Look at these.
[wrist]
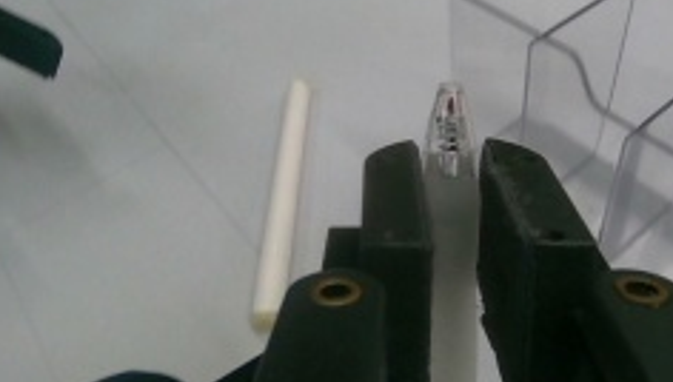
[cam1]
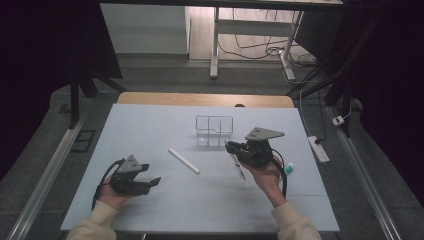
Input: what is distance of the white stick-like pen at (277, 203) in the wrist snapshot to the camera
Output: In camera coordinates, the white stick-like pen at (277, 203) in the wrist snapshot has a depth of 11.2 inches.
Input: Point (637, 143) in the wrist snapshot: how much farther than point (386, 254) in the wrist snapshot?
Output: Point (637, 143) in the wrist snapshot is more remote from the camera than point (386, 254) in the wrist snapshot by 4.2 inches.
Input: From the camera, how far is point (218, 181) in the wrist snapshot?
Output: Point (218, 181) in the wrist snapshot has a depth from the camera of 12.4 inches.
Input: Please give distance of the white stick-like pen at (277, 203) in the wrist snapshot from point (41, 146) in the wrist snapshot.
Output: Straight-line distance, the white stick-like pen at (277, 203) in the wrist snapshot to point (41, 146) in the wrist snapshot: 6.0 inches.
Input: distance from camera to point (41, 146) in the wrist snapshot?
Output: Point (41, 146) in the wrist snapshot has a depth from the camera of 13.8 inches.
